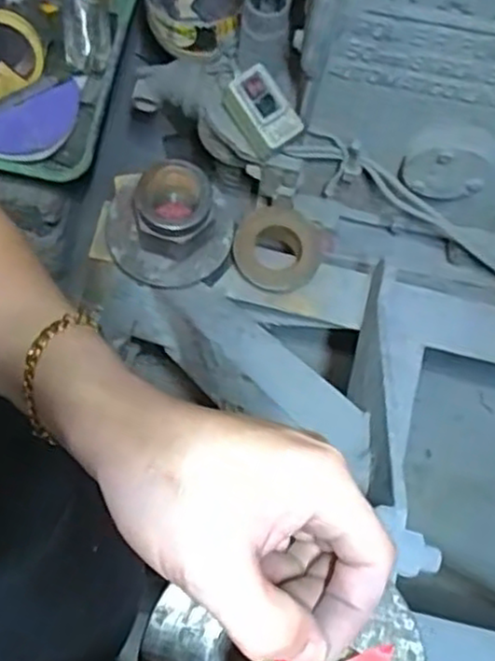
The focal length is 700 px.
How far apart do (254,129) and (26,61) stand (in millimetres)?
296

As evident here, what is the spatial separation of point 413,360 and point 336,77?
0.918ft

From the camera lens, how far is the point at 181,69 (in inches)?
30.35

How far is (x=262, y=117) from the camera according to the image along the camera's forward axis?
0.714 meters

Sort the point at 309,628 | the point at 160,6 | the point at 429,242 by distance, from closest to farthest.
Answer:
the point at 309,628
the point at 160,6
the point at 429,242

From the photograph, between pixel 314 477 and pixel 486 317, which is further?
pixel 486 317

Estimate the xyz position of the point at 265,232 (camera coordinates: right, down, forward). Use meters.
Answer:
(0.017, -0.096, 0.723)

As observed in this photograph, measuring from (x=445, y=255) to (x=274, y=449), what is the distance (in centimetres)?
69.4

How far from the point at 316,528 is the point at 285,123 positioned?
1.782ft

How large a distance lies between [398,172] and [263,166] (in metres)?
0.139

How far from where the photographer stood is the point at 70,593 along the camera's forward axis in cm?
23.9

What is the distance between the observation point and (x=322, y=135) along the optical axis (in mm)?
732

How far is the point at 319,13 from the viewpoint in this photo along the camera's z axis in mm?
616

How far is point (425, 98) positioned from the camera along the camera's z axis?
0.674m

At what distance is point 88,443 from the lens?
0.244 meters

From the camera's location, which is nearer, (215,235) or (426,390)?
(215,235)

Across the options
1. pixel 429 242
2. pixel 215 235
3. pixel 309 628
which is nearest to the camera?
pixel 309 628

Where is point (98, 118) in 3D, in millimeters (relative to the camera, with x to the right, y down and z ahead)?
(-168, -236, 802)

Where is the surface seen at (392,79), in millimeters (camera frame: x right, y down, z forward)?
(129, -222, 662)

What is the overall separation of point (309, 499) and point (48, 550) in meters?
0.094

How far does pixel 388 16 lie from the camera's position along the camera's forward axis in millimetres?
600

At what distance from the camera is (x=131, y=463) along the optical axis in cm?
23.4

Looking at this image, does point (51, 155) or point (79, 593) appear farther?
point (51, 155)
